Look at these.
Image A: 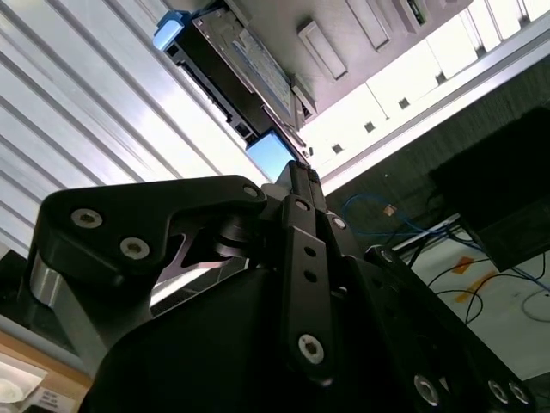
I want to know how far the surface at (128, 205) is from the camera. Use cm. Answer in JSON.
{"answer_cm": 8.5}
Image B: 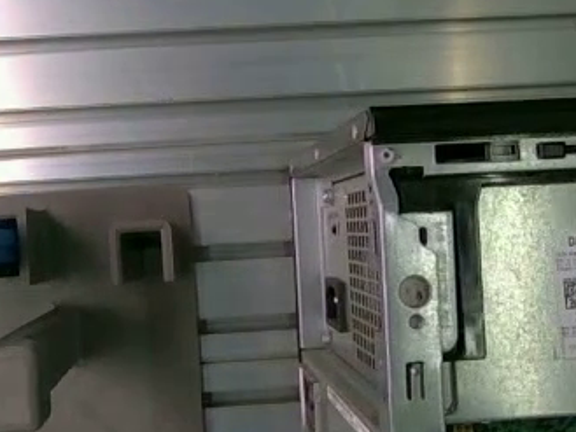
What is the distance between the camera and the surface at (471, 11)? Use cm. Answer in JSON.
{"answer_cm": 40.2}
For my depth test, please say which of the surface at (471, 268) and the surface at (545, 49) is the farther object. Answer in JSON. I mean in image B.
{"answer": "surface at (545, 49)"}
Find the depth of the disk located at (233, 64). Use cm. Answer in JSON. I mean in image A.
{"answer_cm": 17.9}
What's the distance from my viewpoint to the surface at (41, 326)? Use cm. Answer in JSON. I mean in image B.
{"answer_cm": 28.9}
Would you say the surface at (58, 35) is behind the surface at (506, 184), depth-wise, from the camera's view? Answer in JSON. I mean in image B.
{"answer": true}
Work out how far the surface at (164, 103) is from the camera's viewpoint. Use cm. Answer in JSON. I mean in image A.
{"answer_cm": 34.3}
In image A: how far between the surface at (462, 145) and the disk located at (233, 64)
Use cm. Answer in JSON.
{"answer_cm": 127.1}
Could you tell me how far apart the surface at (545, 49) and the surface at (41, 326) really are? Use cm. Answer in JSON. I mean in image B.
{"answer_cm": 31.1}
